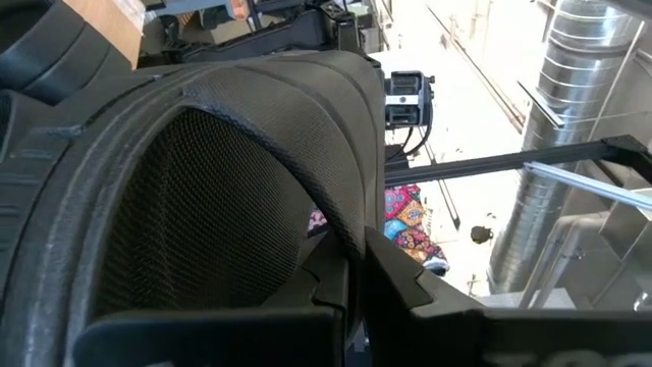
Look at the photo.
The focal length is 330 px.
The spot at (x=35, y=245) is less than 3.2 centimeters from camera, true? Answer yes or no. No
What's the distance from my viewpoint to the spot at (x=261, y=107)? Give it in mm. Maybe 83 millimeters.
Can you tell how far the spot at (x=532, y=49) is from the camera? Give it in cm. The spot at (x=532, y=49) sits about 314.9 centimeters away.
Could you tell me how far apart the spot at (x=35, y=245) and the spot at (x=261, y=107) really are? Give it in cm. Approximately 5.5 centimeters.
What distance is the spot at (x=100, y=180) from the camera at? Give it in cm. The depth is 7.2 centimeters.
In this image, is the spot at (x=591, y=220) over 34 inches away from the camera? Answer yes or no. Yes
